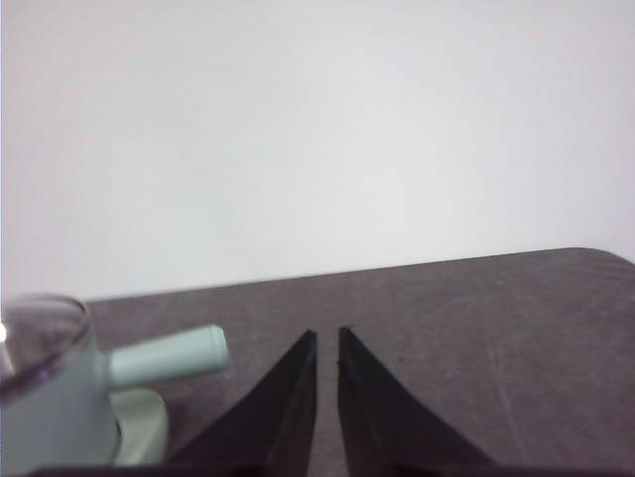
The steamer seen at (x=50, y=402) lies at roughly 0.25 meters from the camera.
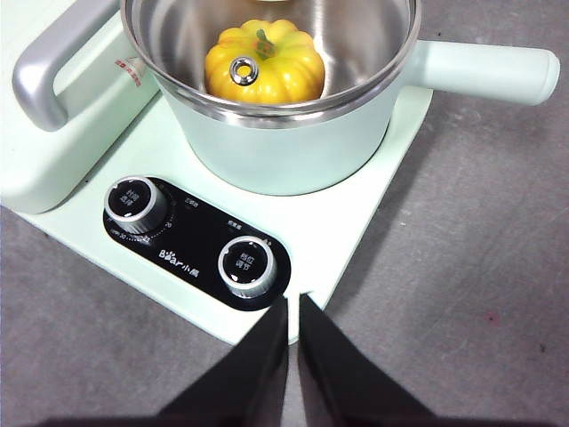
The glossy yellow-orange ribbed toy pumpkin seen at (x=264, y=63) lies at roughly 0.25 meters from the camera.
